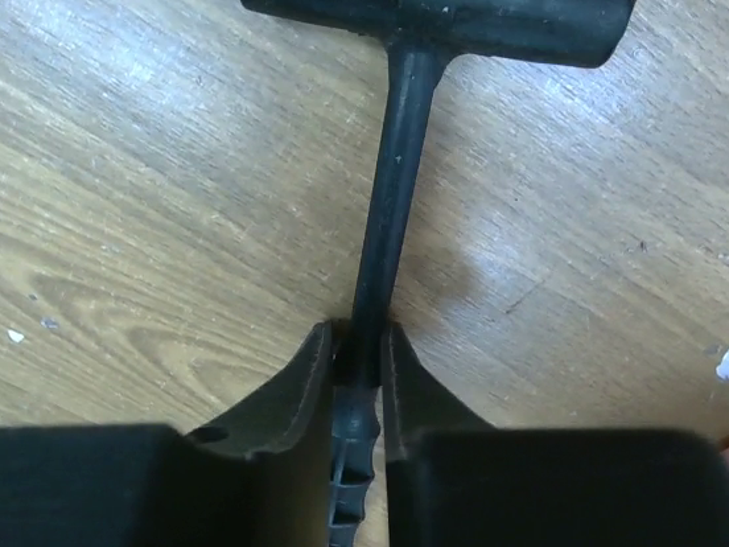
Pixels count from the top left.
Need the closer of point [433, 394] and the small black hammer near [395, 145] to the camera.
point [433, 394]
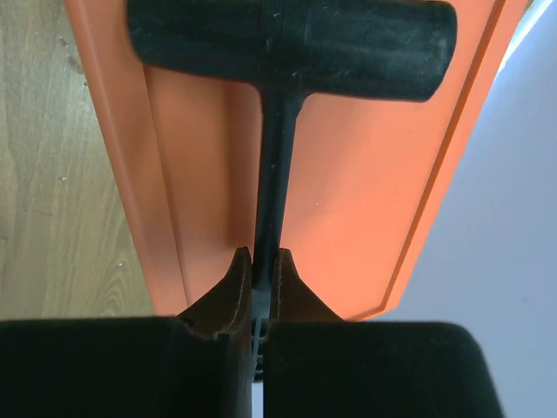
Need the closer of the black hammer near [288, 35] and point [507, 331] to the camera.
black hammer near [288, 35]
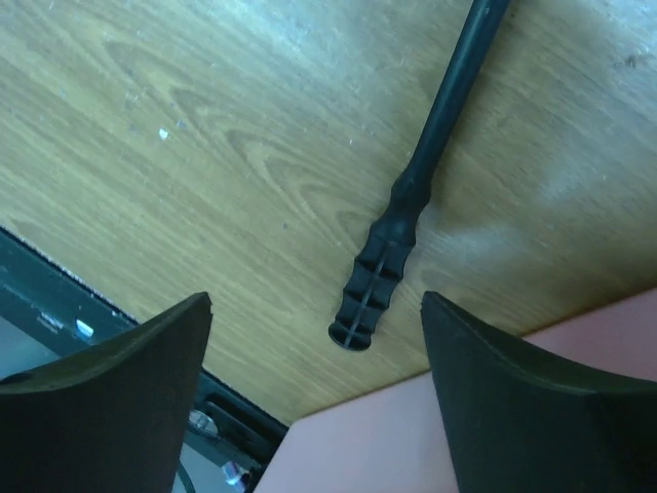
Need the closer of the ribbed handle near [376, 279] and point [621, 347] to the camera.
point [621, 347]
